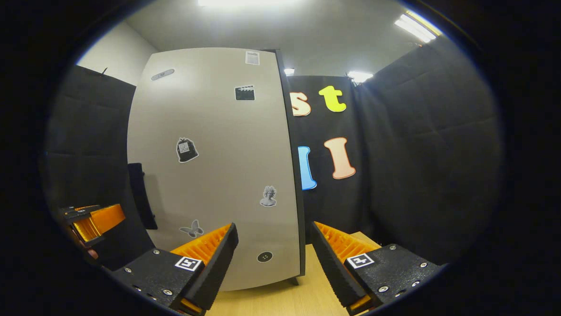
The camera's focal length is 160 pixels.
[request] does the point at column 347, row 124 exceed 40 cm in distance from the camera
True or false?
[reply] true
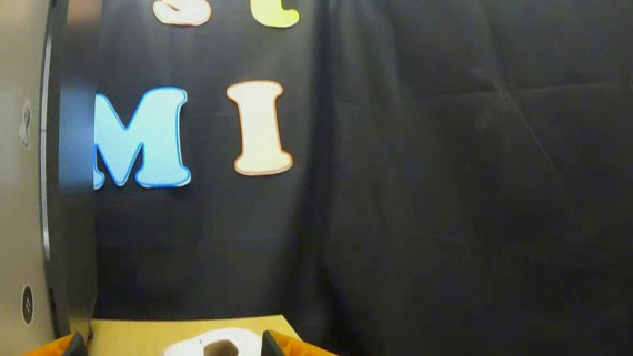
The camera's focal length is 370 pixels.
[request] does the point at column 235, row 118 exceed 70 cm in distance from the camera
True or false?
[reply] true
